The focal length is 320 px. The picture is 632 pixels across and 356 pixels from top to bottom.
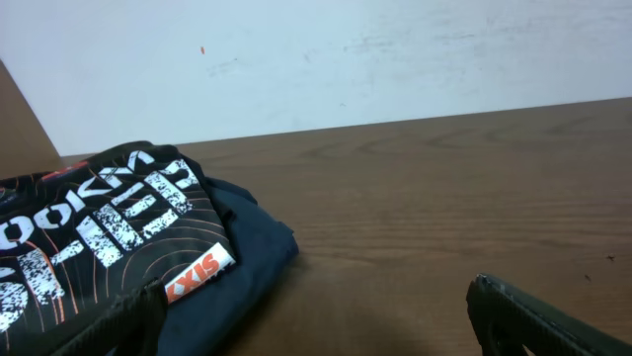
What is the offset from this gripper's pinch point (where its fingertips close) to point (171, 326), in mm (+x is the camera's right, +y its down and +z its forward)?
(-92, 60, 106)

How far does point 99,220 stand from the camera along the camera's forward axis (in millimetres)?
222

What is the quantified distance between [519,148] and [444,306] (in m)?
0.321

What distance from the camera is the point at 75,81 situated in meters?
0.576

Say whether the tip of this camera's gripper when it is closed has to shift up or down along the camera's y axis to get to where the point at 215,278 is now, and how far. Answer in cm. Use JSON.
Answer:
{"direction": "down", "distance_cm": 3.6}

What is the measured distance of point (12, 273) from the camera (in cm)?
19.1

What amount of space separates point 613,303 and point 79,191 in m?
0.435

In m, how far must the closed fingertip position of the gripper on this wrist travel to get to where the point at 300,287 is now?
0.219

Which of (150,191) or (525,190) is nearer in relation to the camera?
(150,191)

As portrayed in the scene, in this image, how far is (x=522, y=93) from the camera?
0.584 meters

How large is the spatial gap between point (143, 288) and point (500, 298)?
93 mm

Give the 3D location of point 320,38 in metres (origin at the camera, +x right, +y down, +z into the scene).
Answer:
(0.003, -0.234, 0.535)

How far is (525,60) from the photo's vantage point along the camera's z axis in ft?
1.818

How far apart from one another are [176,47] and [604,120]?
726 mm

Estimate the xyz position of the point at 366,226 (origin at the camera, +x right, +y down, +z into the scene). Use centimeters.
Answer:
(5.5, 5.5, 36.5)

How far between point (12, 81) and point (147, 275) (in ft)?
2.055

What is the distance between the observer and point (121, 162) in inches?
10.55

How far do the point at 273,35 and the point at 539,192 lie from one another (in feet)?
1.485

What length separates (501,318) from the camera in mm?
80

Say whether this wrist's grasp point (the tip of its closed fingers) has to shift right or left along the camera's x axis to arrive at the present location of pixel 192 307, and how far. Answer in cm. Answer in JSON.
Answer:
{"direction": "left", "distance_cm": 8.3}

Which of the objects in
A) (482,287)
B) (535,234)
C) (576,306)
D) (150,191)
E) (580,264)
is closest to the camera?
(482,287)

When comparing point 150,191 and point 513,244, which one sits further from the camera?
point 513,244

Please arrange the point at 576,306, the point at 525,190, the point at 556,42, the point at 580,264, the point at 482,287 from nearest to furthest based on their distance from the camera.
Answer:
1. the point at 482,287
2. the point at 576,306
3. the point at 580,264
4. the point at 525,190
5. the point at 556,42

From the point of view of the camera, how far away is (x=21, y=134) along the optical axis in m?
0.596

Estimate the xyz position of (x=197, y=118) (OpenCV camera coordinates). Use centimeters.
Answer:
(-23.3, -11.5, 61.1)

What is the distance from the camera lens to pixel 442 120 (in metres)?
0.589
